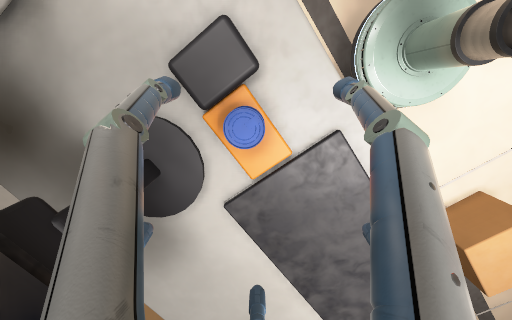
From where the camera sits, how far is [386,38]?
77.6 cm

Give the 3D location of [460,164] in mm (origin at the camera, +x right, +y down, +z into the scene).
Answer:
(1181, 26, 1211)

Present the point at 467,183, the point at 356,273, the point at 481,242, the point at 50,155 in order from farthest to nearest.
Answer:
1. the point at 467,183
2. the point at 481,242
3. the point at 356,273
4. the point at 50,155

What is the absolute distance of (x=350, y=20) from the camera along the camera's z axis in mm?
990

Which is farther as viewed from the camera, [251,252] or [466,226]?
[466,226]

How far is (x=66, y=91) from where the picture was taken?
385 mm

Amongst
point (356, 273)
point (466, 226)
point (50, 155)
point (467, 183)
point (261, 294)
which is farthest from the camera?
point (467, 183)

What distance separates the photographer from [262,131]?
35.9 cm

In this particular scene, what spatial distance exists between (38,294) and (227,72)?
33.4 cm

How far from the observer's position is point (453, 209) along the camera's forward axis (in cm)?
126.0

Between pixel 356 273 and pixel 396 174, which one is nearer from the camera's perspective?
pixel 396 174

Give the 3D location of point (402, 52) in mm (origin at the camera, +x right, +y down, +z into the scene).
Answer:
(545, -400, 780)

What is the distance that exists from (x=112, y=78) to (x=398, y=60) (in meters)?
0.93

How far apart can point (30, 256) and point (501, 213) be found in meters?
1.75

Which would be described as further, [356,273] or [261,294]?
[356,273]

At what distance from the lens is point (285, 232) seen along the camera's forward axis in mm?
459

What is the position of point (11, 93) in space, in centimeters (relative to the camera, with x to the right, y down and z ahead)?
(-45.3, -12.3, 38.8)

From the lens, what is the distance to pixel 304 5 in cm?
97.2

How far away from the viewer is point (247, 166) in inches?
16.28

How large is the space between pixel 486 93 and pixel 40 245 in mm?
1707

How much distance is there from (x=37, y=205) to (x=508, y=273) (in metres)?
1.88

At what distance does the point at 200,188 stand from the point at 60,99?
305 millimetres

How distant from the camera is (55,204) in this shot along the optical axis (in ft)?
1.52
